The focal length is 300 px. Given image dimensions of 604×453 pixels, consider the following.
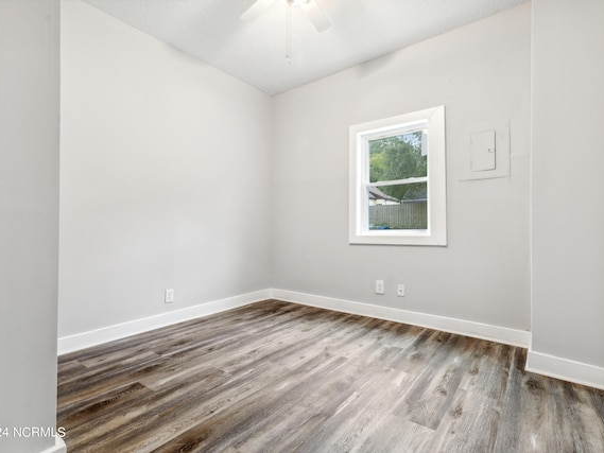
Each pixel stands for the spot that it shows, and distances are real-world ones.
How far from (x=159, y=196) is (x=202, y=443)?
2.20 m

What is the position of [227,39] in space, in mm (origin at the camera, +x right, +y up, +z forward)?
(-704, 1780, 2847)

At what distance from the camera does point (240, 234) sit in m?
3.64

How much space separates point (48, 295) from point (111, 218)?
5.48 ft

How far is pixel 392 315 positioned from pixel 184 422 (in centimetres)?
215

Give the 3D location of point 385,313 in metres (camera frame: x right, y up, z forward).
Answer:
(0.87, -0.89, 3.03)

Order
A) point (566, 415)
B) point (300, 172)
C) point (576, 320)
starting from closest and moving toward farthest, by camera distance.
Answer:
point (566, 415)
point (576, 320)
point (300, 172)

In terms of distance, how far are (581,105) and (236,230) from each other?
126 inches

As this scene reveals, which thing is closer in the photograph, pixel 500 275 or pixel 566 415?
pixel 566 415

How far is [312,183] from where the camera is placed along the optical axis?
144 inches

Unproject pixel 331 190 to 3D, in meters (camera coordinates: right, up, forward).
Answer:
(0.36, 0.43, 3.49)

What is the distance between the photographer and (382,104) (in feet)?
10.2

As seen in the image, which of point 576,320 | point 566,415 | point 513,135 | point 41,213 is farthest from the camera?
point 513,135

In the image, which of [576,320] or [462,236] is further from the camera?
[462,236]

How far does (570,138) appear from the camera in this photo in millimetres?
1860

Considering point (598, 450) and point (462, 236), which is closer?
point (598, 450)

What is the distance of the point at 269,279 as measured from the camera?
13.2 ft

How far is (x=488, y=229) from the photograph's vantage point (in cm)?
249

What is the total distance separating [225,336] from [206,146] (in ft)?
6.51

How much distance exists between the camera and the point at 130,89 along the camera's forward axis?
266cm

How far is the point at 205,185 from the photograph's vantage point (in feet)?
10.7

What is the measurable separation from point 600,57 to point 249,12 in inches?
91.2

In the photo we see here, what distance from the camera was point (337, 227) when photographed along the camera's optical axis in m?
3.44
